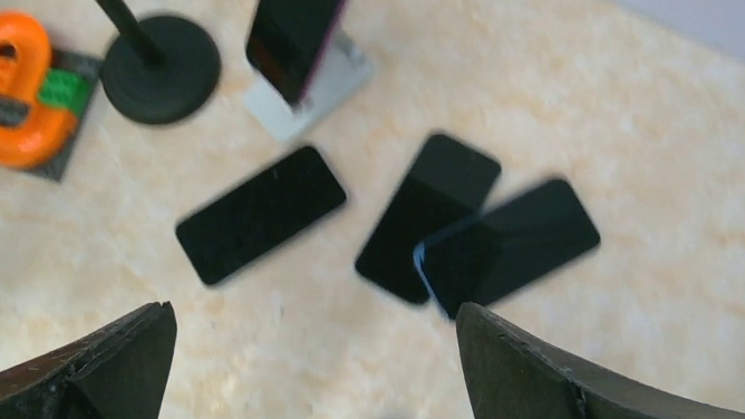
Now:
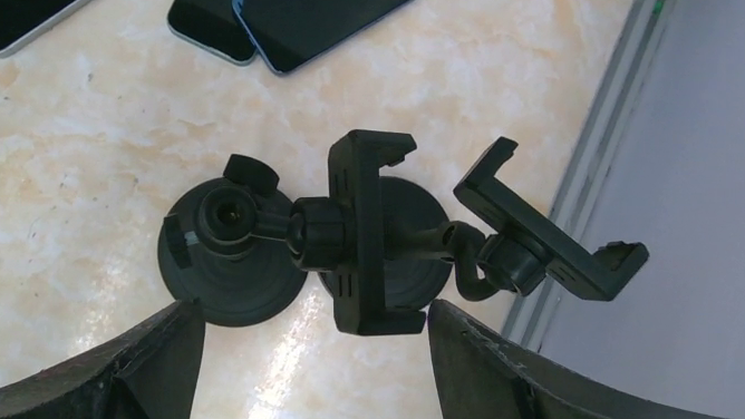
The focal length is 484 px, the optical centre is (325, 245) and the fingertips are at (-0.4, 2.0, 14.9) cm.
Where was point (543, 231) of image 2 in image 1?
out of view
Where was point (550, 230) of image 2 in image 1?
out of view
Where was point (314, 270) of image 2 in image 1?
out of view
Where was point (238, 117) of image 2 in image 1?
[408, 357]
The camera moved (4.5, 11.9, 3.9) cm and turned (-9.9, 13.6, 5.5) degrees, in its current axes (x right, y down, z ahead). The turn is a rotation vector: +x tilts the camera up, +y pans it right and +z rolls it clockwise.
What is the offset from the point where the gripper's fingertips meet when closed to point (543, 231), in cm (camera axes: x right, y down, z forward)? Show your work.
Same point in image 1: out of view, so can't triangulate
Depth by eye ≈ 18.1 cm
Right of the camera = (x - centre x) · depth / focal length = (543 - 325) · 18.1 / 484 = 8.2 cm
Down from the camera = (y - centre y) · depth / focal length = (231 - 245) · 18.1 / 484 = -0.5 cm
Offset = (right, down, depth) - fingertips = (8.2, -0.5, 18.1) - (-0.4, 2.0, 14.9) = (8.6, -2.5, 3.2) cm
Between the fingers? no
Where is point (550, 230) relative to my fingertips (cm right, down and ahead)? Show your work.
Same point in image 1: out of view, so can't triangulate
Depth by eye ≈ 18.2 cm
Right of the camera = (x - centre x) · depth / focal length = (550 - 325) · 18.2 / 484 = 8.5 cm
Down from the camera = (y - centre y) · depth / focal length = (230 - 245) · 18.2 / 484 = -0.6 cm
Offset = (right, down, depth) - fingertips = (8.5, -0.6, 18.2) - (-0.4, 2.0, 14.9) = (8.9, -2.6, 3.3) cm
Between the fingers? no
